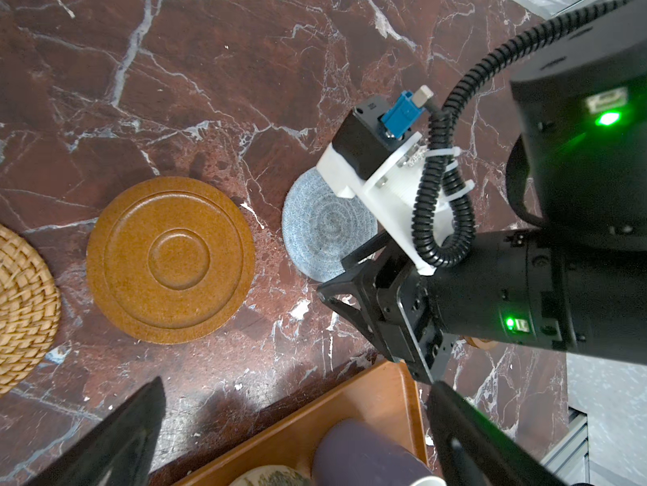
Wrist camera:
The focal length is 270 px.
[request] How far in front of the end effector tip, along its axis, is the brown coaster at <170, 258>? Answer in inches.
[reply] About 4.2 inches.
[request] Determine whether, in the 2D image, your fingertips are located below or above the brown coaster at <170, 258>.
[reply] Below.
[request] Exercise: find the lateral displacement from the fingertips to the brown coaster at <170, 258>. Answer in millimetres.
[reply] Left 86 millimetres.
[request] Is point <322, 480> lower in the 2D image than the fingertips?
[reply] Yes.
